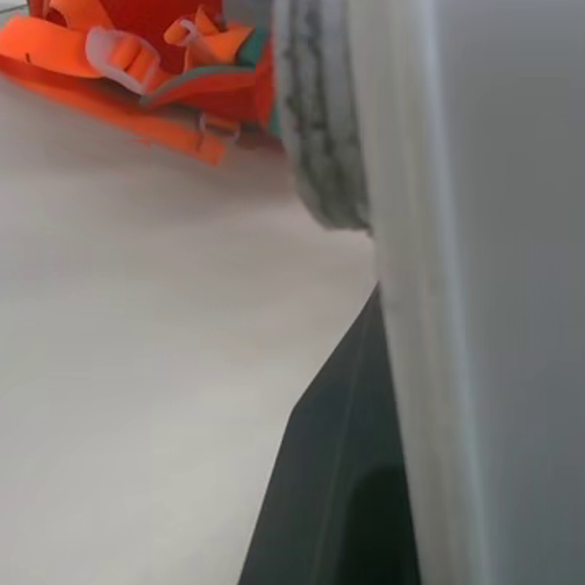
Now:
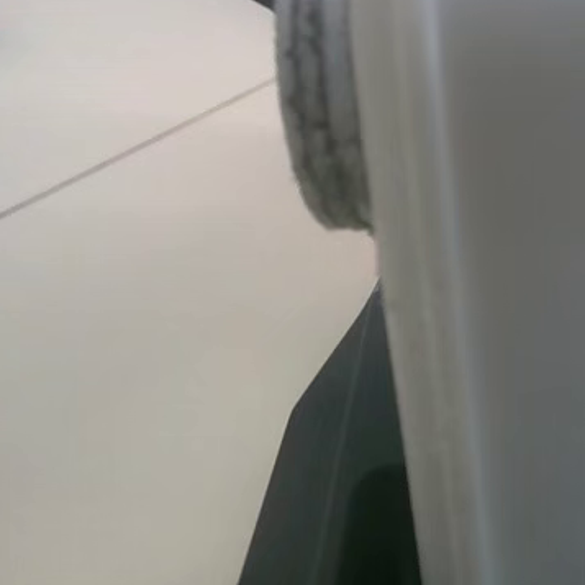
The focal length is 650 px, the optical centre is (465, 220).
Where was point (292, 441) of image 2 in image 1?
on the gripper
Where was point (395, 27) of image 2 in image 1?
moved
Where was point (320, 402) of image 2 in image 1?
on the gripper
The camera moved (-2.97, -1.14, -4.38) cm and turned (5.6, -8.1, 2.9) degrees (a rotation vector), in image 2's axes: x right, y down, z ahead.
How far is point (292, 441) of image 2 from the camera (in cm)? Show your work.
Match in image 1: it moves with the camera, so can't triangulate
Estimated depth ≈ 6.2 cm
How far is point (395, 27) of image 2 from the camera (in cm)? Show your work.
Match in image 1: it moved, so can't triangulate
Estimated depth ≈ 5.7 cm
